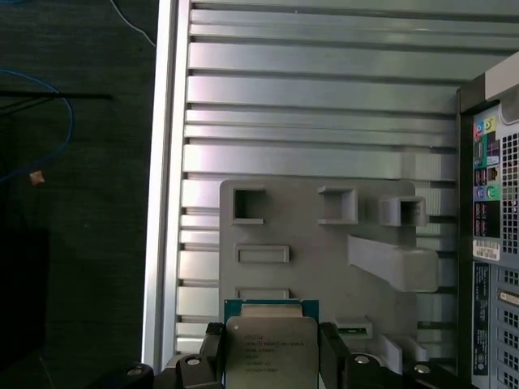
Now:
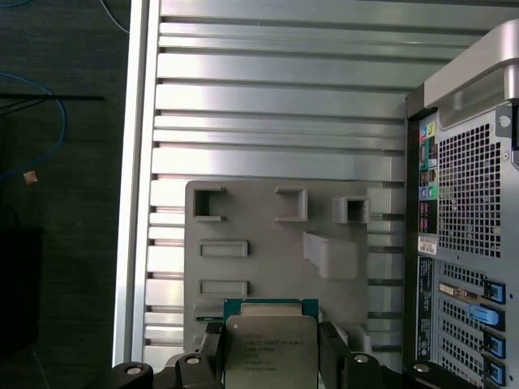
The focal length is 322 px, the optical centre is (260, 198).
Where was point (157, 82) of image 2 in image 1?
[188, 73]
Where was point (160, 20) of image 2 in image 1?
[191, 7]
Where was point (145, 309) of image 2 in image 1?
[176, 320]
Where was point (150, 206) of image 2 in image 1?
[181, 207]
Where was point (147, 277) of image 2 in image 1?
[178, 284]
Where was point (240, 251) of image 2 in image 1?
[281, 256]
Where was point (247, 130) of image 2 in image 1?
[286, 126]
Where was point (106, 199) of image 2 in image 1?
[114, 200]
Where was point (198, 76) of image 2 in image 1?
[233, 67]
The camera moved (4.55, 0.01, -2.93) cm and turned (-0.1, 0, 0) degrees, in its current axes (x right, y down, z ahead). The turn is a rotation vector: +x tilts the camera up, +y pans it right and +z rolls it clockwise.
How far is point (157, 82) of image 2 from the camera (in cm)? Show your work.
In image 1: (188, 73)
Lens distortion: small
Corrected for the turn = (188, 73) rotated by (0.1, 0, 0) degrees = (188, 72)
Shift in x = 188 - 157 = 31 px
Pixels from centre = 188 - 260 = -72 px
Depth = (focal length * move right - pixels from centre * move ahead) / shift = (322 * 4.55 - (-72) * (-2.93)) / 31 = (1465.1 - 210.96) / 31 = 1254.14 / 31 = 40.5 cm
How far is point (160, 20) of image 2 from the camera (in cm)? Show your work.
In image 1: (191, 7)
Lens distortion: small
Corrected for the turn = (191, 7) rotated by (0.1, 0, 0) degrees = (191, 6)
Shift in x = 191 - 160 = 31 px
Pixels from centre = 191 - 260 = -69 px
Depth = (focal length * move right - pixels from centre * move ahead) / shift = (322 * 4.55 - (-69) * (-2.93)) / 31 = (1465.1 - 202.17) / 31 = 1262.93 / 31 = 40.7 cm
